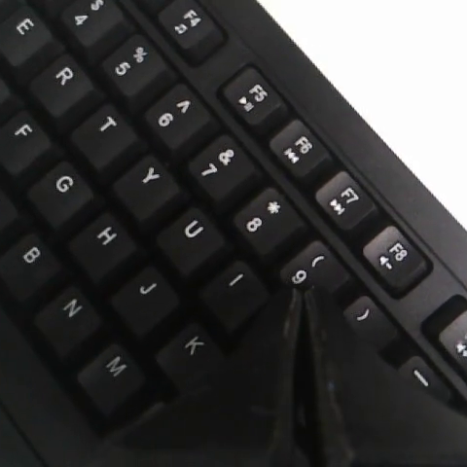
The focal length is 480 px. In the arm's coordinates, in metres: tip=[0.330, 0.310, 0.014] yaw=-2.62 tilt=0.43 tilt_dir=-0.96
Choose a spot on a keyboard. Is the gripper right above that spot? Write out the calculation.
Keyboard: at (170, 182)
Where the gripper would land: (302, 344)
Gap right in the image ≈ -0.036 m
Gap up in the image ≈ 0.042 m
Image right, in the arm's axes = (cos(yaw), sin(yaw)) = (cos(-2.62), sin(-2.62)) = (-0.867, -0.498)
Image up, in the arm's axes = (-sin(yaw), cos(yaw)) = (0.498, -0.867)
Move = gap right * image right + gap up * image up = -0.036 * (-0.867, -0.498) + 0.042 * (0.498, -0.867) = (0.052, -0.018) m
Target = tip + move = (0.330, 0.310) + (0.052, -0.018) = (0.382, 0.292) m
Distance to move = sqrt(0.052^2 + (-0.018)^2) = 0.055 m
Lined up (within 0.02 m)? 0.055 >= 0.02, so no
